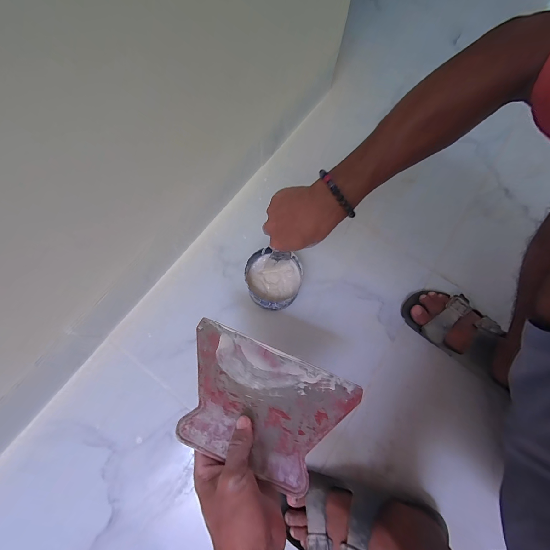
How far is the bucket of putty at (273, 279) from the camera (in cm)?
50.8
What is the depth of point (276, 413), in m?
0.296
